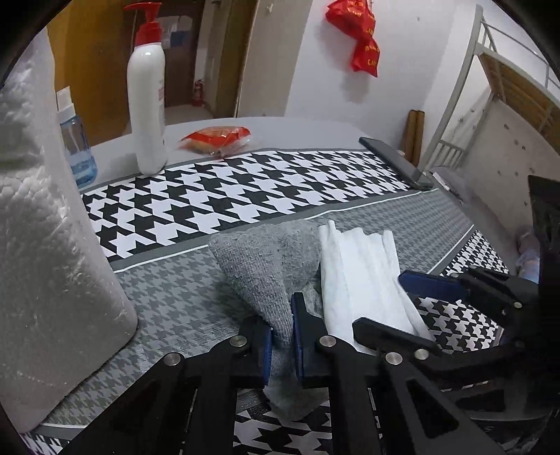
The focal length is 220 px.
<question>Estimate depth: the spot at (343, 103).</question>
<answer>about 121.0 centimeters</answer>
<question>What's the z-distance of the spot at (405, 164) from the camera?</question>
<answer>about 33.5 centimeters</answer>
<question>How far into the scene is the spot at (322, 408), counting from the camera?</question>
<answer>about 9.4 centimeters</answer>
